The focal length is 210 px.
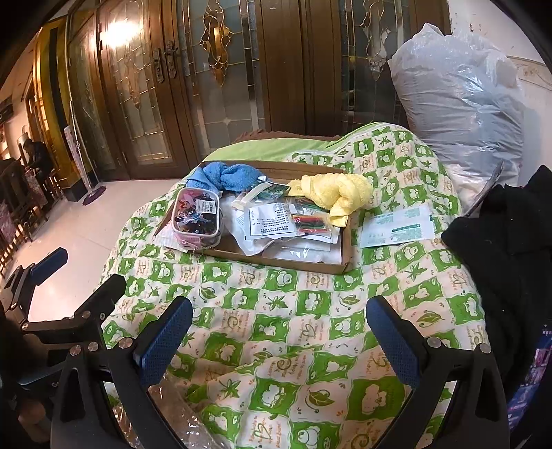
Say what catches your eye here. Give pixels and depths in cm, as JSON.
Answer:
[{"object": "box", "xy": [340, 257], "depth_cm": 28.6}]

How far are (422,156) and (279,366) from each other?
17.21 inches

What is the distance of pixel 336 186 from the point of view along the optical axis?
0.30m

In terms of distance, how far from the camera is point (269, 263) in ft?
0.99

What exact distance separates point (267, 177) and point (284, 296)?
0.839 ft

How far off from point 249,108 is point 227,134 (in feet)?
0.78

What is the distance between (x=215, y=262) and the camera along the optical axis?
320 mm

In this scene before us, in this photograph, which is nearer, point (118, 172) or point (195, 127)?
point (195, 127)

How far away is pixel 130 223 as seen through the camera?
1.283 ft

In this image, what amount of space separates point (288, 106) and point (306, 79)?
184mm

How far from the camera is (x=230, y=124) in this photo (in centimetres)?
116.9

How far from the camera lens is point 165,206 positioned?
40.7 centimetres

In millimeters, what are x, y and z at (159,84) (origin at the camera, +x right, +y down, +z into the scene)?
(-825, -1042, 1015)

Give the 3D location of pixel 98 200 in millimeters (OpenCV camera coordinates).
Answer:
(-1838, -364, 1552)

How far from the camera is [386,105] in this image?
0.84 metres

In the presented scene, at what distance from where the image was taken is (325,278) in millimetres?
293

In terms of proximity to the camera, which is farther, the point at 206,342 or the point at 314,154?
the point at 314,154

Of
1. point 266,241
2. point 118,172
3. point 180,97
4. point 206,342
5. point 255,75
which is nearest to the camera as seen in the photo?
point 206,342
